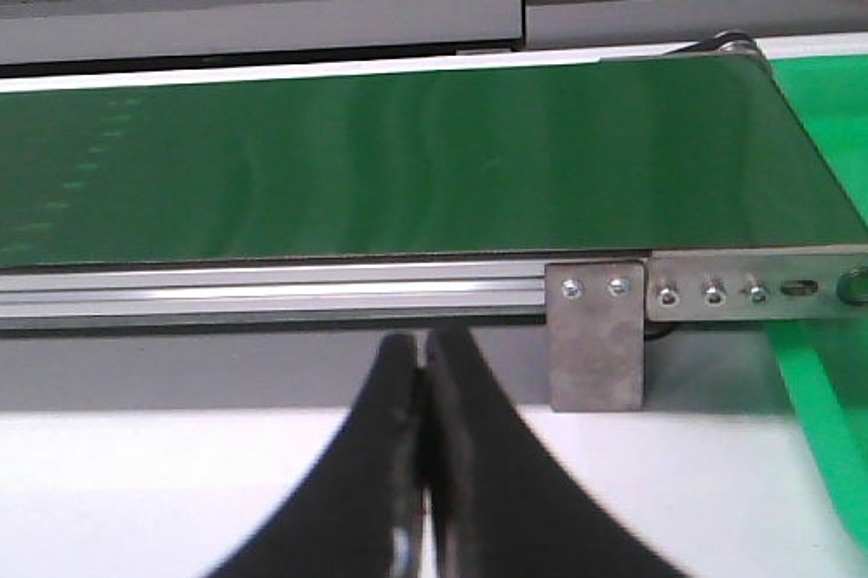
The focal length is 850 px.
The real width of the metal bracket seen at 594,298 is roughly 0.032 m.
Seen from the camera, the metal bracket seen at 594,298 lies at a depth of 0.289 m.
